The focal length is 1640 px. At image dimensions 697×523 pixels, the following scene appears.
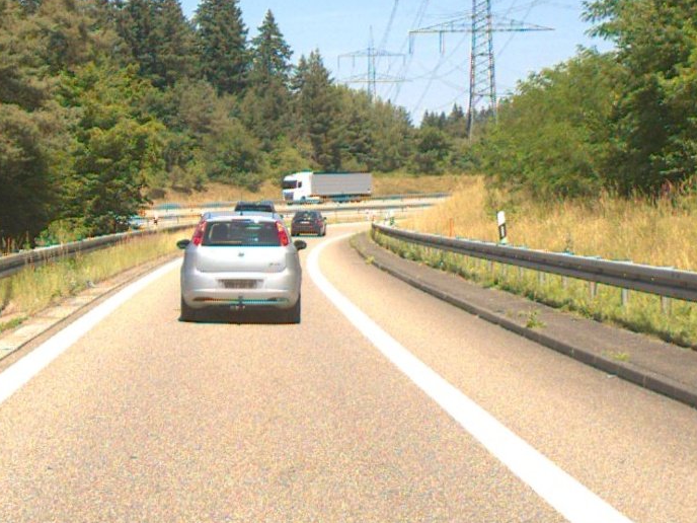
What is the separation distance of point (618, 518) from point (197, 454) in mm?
2896

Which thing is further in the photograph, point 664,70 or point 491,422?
point 664,70

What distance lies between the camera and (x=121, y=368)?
15.5 m

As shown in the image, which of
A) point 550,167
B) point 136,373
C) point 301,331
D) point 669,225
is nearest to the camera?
point 136,373

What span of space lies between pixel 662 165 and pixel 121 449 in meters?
37.4

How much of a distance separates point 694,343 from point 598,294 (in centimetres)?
505

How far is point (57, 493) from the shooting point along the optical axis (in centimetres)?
873

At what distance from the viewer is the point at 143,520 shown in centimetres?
801

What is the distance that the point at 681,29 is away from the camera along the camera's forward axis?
145ft

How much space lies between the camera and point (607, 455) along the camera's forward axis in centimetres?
1054

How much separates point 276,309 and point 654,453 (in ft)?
38.0

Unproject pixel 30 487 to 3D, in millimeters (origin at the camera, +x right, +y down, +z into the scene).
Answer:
(-1734, 1171, 8874)

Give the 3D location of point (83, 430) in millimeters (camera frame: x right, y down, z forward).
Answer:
(-1812, 1100, 11144)

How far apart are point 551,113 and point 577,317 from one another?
40.8 m

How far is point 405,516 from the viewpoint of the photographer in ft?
27.1

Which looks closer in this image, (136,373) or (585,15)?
(136,373)

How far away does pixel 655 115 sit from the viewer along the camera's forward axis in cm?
4613

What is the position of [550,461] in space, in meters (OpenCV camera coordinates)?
(1.24, 1.17, 10.21)

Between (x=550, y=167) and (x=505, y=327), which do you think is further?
(x=550, y=167)

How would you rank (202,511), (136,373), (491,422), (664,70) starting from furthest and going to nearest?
(664,70), (136,373), (491,422), (202,511)

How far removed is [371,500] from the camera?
348 inches

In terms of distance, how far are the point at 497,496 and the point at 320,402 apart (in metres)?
4.28

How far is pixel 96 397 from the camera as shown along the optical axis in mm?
13059
